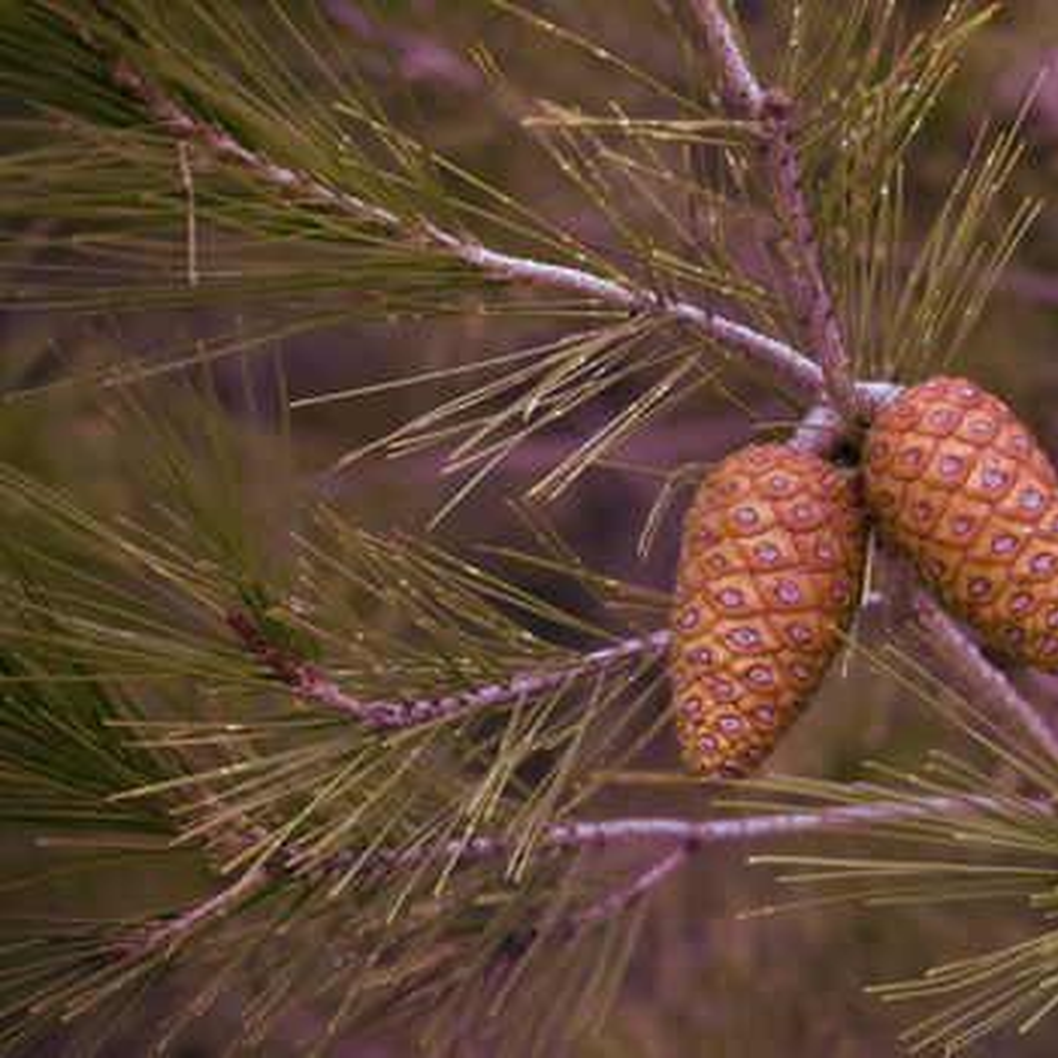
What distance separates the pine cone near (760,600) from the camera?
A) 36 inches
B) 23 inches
B
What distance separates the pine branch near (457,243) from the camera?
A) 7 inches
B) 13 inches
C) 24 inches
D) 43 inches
C
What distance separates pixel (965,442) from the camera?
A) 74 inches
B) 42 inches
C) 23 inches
C
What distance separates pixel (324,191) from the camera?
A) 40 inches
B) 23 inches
B
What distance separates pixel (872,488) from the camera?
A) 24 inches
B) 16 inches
A
